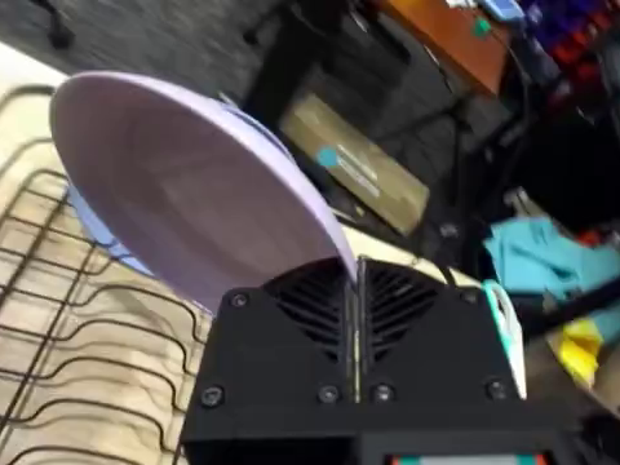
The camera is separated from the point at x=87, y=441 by 335 mm.
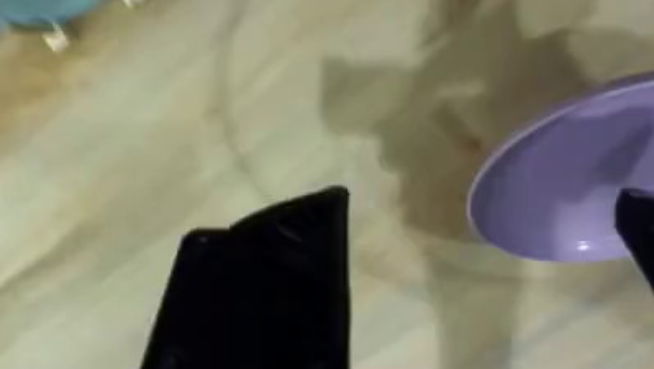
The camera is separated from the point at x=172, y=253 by 499 mm.
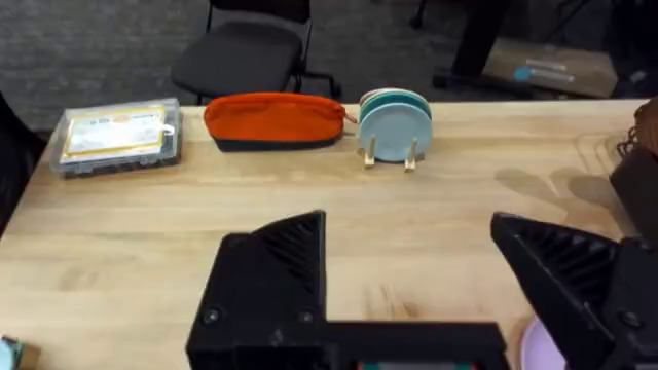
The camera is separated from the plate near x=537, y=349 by 480 mm.
